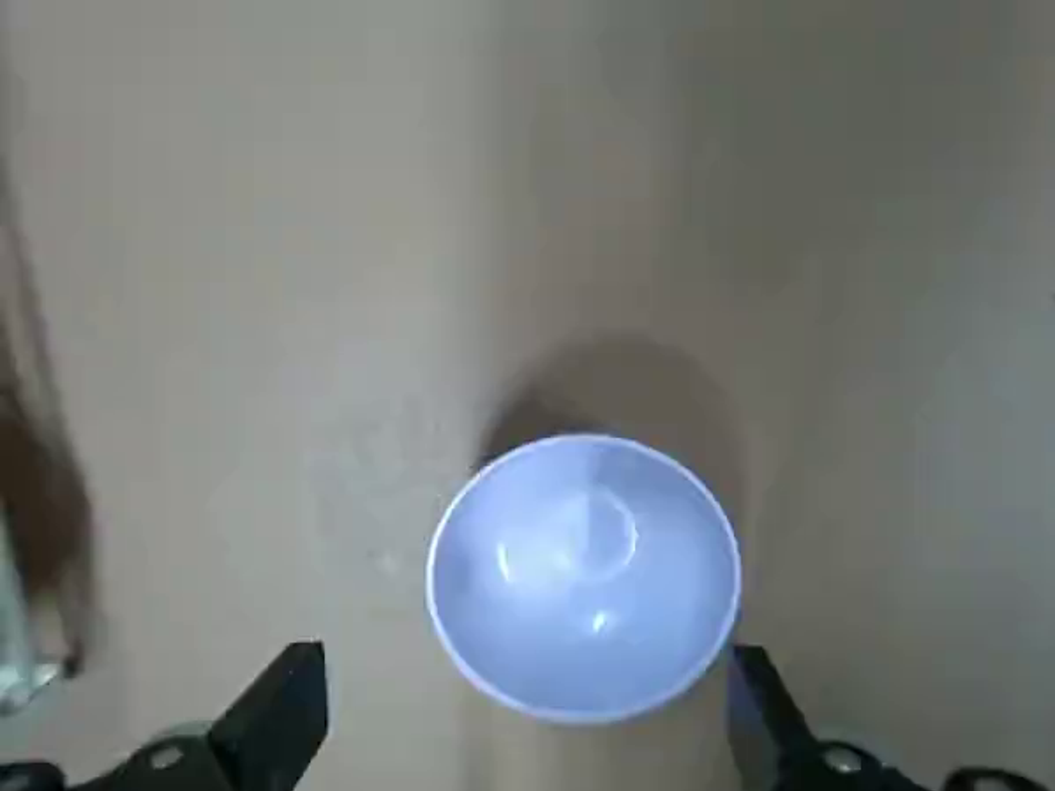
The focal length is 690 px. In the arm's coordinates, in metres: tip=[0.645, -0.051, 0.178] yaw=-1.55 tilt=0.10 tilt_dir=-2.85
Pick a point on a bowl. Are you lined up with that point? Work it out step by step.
Bowl: pixel (586, 557)
Where the gripper would land: (545, 465)
Error right in the image ≈ 0.020 m
Error up in the image ≈ -0.052 m
Image right, in the arm's axes = (cos(yaw), sin(yaw)) = (cos(-1.55), sin(-1.55)) = (0.021, -1.000)
Image up, in the arm's axes = (-sin(yaw), cos(yaw)) = (1.000, 0.021)
Move = error right * image right + error up * image up = 0.020 * (0.021, -1.000) + (-0.052) * (1.000, 0.021) = (-0.052, -0.021) m
Target = tip + move = (0.645, -0.051) + (-0.052, -0.021) = (0.593, -0.072) m
Distance to move = sqrt((-0.052)^2 + (-0.021)^2) = 0.056 m
Lined up (within 0.02 m)? 0.056 >= 0.02, so no
